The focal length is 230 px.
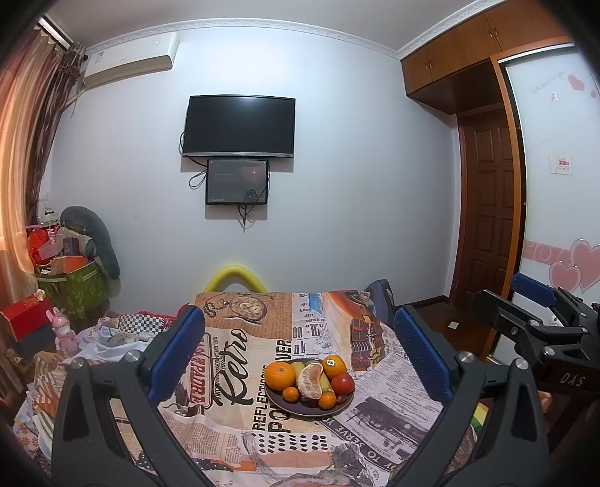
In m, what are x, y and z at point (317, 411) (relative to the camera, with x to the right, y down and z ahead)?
(0.032, 0.334, 0.364)

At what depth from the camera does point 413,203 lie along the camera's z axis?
72.07 inches

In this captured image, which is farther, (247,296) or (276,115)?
(276,115)

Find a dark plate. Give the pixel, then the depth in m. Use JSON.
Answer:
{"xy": [295, 411], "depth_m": 0.351}

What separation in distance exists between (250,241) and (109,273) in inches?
41.87

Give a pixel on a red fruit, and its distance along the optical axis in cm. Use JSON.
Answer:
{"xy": [342, 383], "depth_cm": 40.7}

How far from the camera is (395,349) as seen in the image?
22.41 inches

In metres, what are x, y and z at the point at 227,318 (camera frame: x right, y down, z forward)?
(-0.232, 0.242, 0.674)

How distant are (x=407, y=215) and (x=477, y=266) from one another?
904 mm

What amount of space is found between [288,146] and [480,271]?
2.008 m

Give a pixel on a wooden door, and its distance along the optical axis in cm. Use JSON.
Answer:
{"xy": [488, 225], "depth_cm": 159.0}

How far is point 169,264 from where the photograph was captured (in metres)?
1.388

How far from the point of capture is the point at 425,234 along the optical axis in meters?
1.924

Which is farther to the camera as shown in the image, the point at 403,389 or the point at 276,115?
the point at 276,115

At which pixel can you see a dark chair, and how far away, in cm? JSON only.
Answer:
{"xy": [378, 295], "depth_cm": 161.6}

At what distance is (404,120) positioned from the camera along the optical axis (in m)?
1.691

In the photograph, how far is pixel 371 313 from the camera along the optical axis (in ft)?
2.596

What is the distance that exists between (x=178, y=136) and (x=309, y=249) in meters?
1.219

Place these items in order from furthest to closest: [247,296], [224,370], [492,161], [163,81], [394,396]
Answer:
[492,161] > [163,81] > [247,296] > [224,370] > [394,396]

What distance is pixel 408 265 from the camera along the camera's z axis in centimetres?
192.2

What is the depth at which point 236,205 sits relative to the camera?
1.460 metres

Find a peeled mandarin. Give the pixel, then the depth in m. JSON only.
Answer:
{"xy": [311, 381], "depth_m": 0.403}
